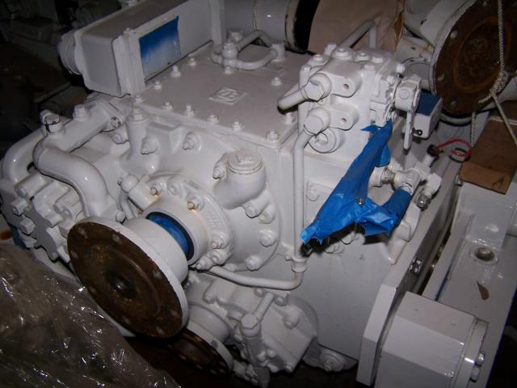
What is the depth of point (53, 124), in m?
1.206
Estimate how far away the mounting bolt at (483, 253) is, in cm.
125.0
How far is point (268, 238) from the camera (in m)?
1.171
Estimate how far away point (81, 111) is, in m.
1.135
